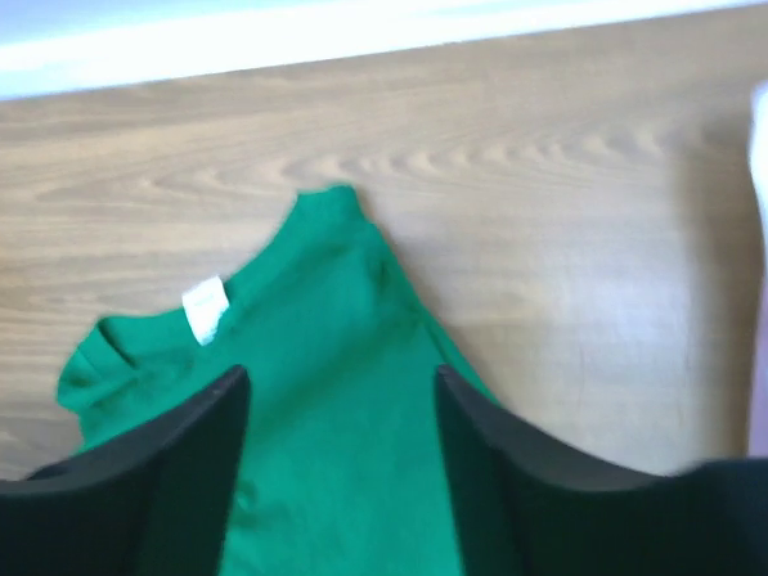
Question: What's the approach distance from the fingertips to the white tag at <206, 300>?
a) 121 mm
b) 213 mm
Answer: a

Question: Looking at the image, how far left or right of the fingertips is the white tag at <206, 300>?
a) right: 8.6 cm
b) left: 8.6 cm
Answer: b

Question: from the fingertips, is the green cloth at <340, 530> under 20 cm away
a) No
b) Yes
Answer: b

